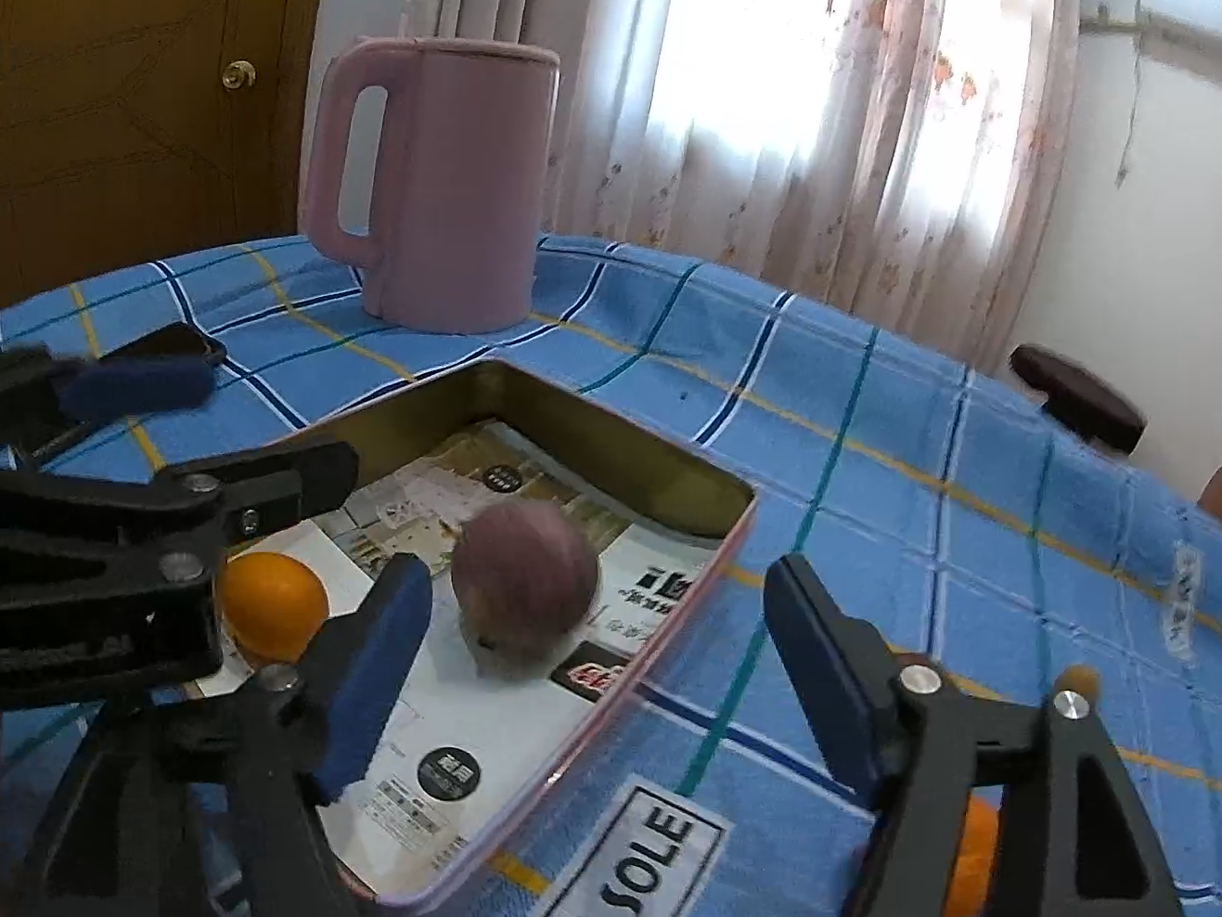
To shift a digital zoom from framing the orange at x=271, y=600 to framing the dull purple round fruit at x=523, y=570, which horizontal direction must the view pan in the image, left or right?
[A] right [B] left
A
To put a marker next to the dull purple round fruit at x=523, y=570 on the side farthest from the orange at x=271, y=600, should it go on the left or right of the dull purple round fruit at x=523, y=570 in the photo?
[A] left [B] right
B
